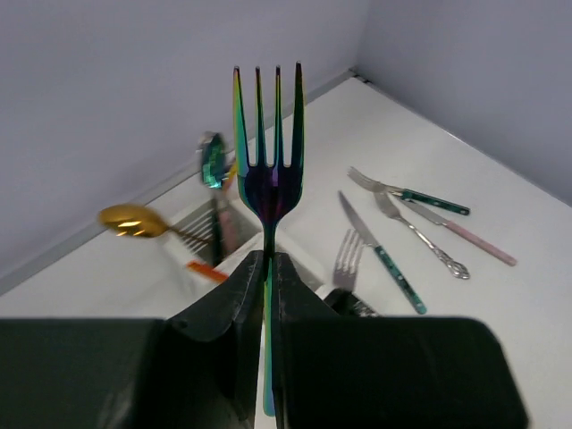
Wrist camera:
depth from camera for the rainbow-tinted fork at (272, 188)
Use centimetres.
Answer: 13.0
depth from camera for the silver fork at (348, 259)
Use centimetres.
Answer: 52.5
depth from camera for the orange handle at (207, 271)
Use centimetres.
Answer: 32.8
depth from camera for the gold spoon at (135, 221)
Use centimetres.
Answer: 35.5
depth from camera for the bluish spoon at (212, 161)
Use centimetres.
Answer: 35.2
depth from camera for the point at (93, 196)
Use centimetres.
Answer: 51.9
